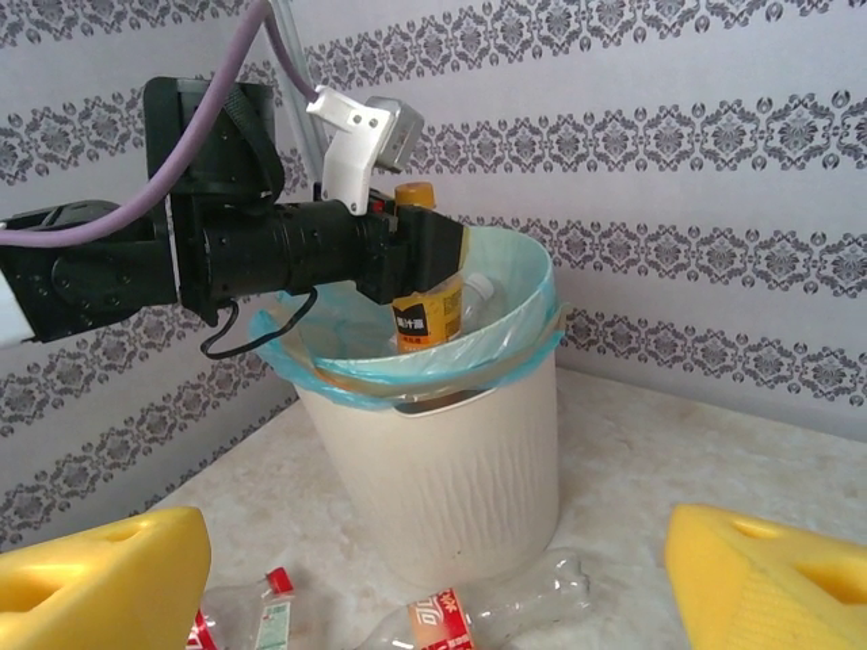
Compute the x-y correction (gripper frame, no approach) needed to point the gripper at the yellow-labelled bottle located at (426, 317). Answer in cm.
left 0.5 and down 10.4
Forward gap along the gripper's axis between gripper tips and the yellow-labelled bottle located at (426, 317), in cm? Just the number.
32.0
